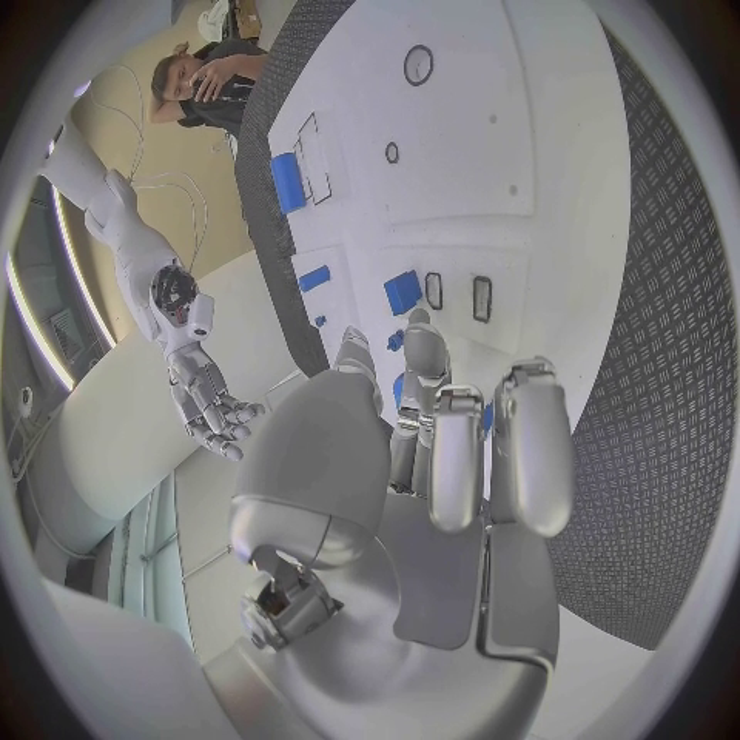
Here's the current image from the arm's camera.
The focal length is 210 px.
**Quick sanity check: the point at (387, 185) more than 70 millimeters out from the camera? True or false?**
True

**Find the distance between the point at (207, 546) and the camera. (in mm)**
About 782 millimeters

**Estimate the camera's range to the point at (227, 282). (in mm)**
About 1148 millimeters

**How far do you reckon the point at (285, 207) is from the point at (307, 284)? (in mm)**
About 89 millimeters

